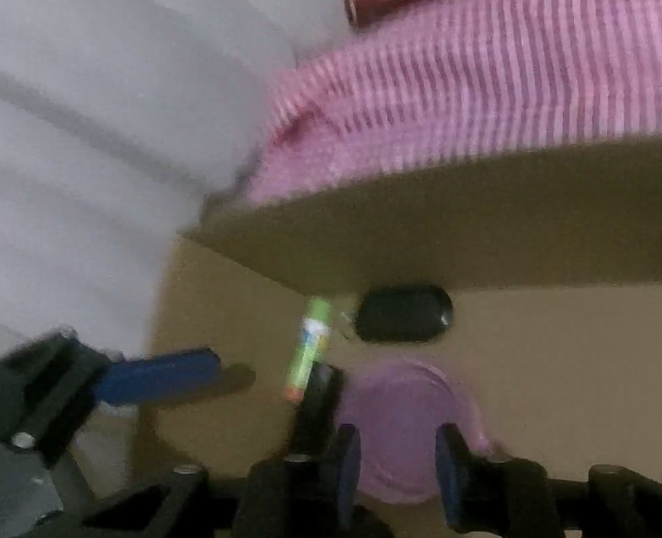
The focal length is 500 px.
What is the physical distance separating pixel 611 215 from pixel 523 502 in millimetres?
115

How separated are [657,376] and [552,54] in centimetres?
19.1

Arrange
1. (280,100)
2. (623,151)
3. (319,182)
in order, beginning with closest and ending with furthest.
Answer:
(623,151) → (319,182) → (280,100)

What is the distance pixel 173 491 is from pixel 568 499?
0.072m

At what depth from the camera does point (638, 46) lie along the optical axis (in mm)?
222

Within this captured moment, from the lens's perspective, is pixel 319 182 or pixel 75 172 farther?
pixel 75 172

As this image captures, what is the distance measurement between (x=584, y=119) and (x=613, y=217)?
125 mm

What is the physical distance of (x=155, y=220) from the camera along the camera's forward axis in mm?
1187

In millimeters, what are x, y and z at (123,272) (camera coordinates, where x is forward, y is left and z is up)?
(1114, 490, 0)

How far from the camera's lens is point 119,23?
98.2 cm

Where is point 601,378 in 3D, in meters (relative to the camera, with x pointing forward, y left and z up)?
(0.197, -0.120, -0.048)

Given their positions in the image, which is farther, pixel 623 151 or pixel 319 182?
pixel 319 182

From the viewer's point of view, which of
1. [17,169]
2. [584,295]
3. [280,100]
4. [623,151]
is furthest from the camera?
[17,169]

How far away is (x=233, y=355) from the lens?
0.278 m

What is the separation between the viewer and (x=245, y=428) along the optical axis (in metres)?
0.278

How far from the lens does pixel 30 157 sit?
93.2 cm

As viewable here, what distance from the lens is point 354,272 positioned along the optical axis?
262 mm

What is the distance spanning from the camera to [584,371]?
20.3cm

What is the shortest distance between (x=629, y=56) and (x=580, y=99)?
40mm

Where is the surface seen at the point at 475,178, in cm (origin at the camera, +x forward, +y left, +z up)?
(15.5, -4.6, 3.0)

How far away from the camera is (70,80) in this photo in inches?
37.82

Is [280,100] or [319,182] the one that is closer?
[319,182]

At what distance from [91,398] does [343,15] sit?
52.61 inches
